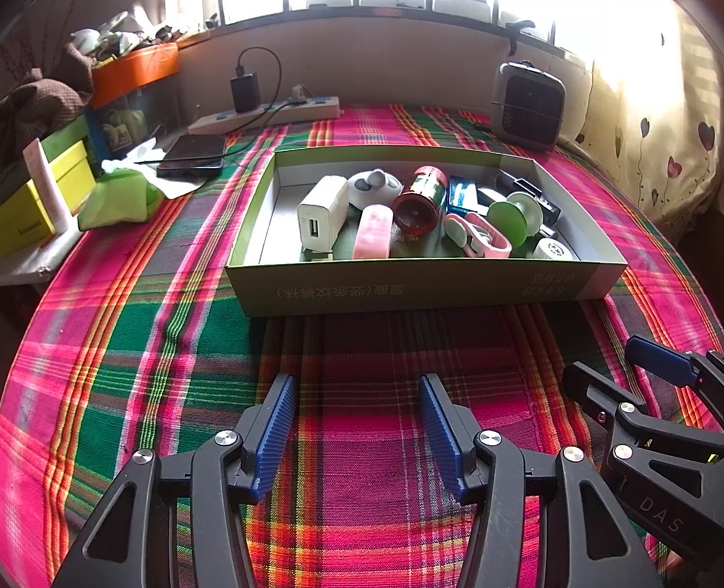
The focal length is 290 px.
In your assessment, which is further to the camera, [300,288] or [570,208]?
[570,208]

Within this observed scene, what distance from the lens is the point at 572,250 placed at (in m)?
0.193

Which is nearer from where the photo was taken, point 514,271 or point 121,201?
point 514,271

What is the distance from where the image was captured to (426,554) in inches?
2.97

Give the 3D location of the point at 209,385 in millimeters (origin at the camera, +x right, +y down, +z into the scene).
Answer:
(-73, 43, 122)

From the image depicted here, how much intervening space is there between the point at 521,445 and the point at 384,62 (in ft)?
2.027

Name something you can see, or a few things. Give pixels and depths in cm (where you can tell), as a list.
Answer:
- small grey heater (528,105): 31.4 cm
- red-capped bottle (421,203): 17.4 cm
- panda toy (373,187): 19.8 cm
- curtain (667,124)
- pink clip (372,232): 15.3 cm
- white charger (320,213): 16.2 cm

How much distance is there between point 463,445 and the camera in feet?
0.233

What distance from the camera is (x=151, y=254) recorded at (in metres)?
0.187

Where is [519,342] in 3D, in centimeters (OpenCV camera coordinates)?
(8.3, 2.5, 13.9)

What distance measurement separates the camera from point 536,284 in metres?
0.143

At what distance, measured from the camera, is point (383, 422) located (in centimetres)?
11.3

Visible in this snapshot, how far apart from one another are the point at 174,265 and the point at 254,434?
0.156 m

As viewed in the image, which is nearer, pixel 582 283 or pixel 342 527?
pixel 342 527

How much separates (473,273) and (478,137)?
1.156ft

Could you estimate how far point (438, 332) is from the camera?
14.3cm

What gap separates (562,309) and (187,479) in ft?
0.666

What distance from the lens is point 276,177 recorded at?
22.4cm
